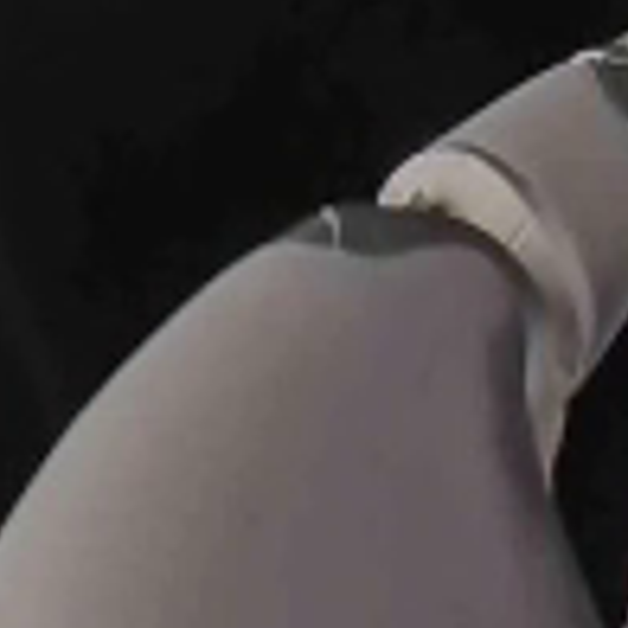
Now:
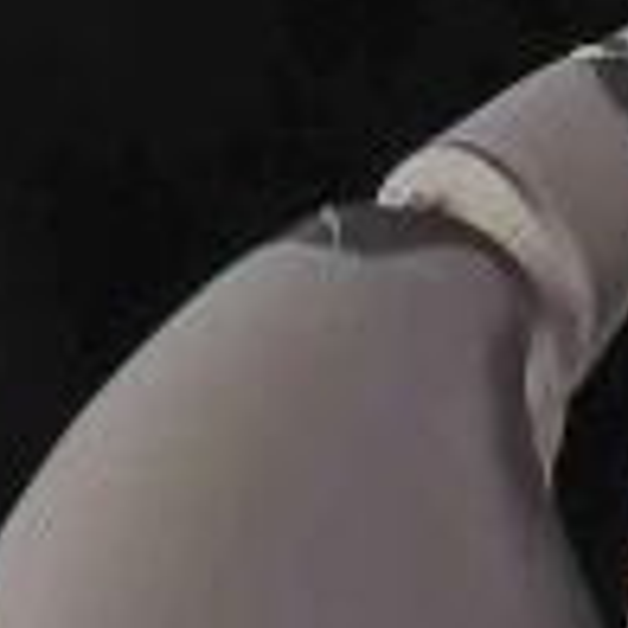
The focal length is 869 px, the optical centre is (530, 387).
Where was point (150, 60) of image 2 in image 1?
out of view
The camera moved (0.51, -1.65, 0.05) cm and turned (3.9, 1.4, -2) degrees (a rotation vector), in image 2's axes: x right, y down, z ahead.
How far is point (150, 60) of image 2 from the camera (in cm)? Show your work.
Match in image 1: out of view, so can't triangulate
Depth ≈ 74.2 cm
